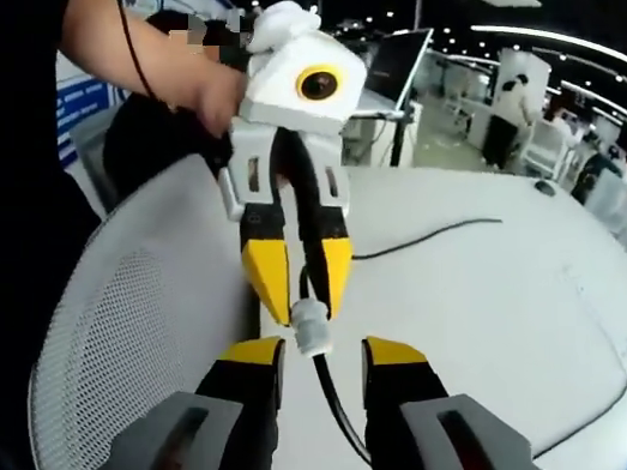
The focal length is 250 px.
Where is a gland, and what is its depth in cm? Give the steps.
Location: (309, 330)
Edge pixels: (294, 330), (329, 324)
Apparent size = sqrt((329 - 294)^2 + (330 - 324)^2) = 36 px
True size ≈ 1.8 cm
Distance = focal length * true size / apparent size = 250 * 1.8 / 36 = 12.5 cm
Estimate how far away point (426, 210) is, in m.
0.487
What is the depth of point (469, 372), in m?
0.209
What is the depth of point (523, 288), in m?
0.306
